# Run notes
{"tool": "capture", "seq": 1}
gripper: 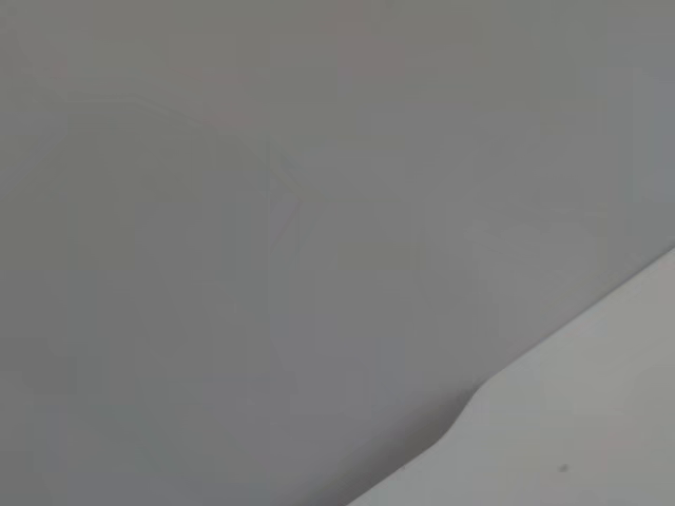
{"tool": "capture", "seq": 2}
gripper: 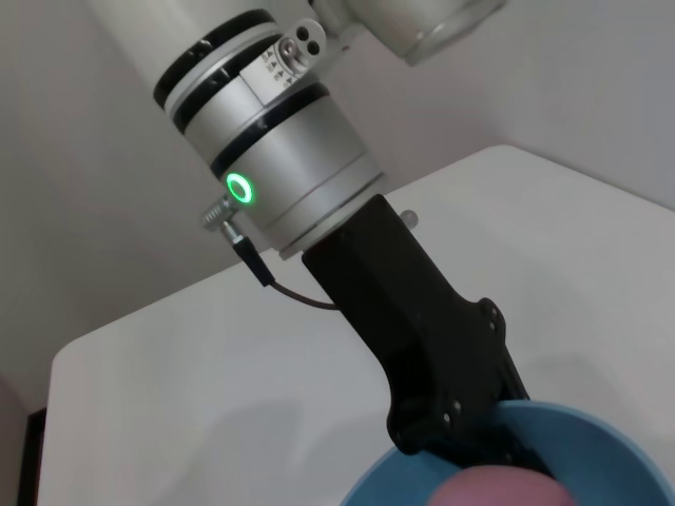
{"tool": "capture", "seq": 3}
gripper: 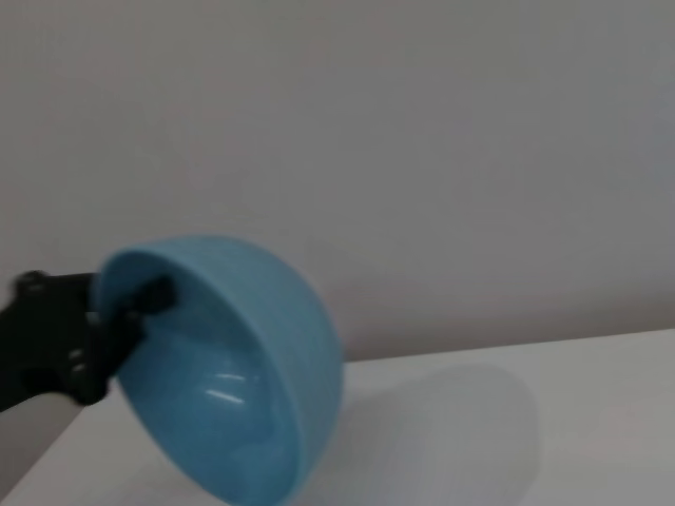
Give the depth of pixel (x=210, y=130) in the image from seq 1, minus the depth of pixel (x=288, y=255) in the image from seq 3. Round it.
-8 inches
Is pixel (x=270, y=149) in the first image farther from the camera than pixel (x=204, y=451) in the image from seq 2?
no
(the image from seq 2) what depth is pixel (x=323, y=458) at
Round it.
18 inches
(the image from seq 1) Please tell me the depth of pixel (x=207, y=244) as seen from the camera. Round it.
16 inches
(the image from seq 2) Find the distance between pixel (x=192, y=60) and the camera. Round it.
11 inches
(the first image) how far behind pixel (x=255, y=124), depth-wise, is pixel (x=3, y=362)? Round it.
3 inches
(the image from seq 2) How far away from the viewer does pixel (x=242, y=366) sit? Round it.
23 inches
